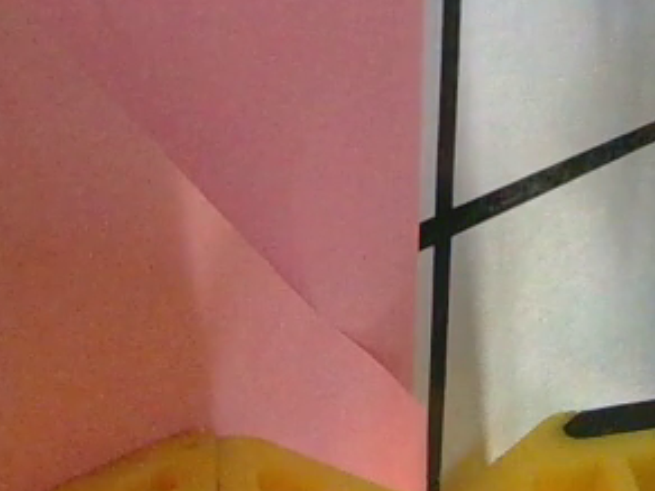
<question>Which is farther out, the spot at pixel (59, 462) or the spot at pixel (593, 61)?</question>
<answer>The spot at pixel (593, 61) is farther.</answer>
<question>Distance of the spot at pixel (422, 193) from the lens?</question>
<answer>Looks like 11.6 cm.</answer>
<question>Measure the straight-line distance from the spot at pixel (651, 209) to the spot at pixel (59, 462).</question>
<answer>They're about 12.9 cm apart.</answer>
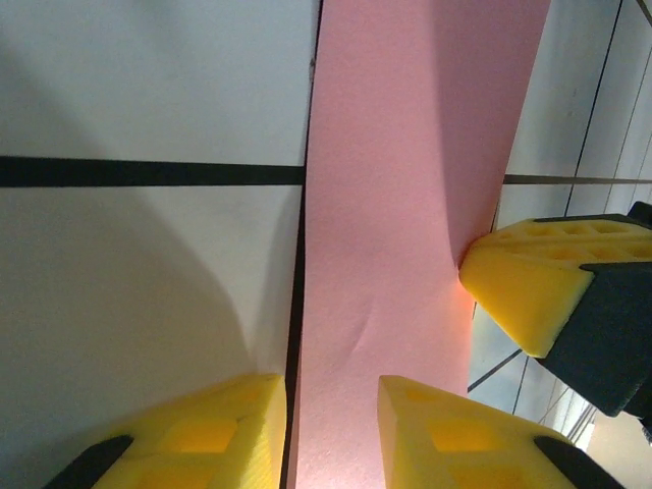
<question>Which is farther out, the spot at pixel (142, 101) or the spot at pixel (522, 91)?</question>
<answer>The spot at pixel (522, 91) is farther.</answer>
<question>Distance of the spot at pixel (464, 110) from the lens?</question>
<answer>Looks like 12.3 cm.</answer>
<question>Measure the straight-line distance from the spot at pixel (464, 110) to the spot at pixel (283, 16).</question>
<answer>They're about 7.1 cm apart.</answer>
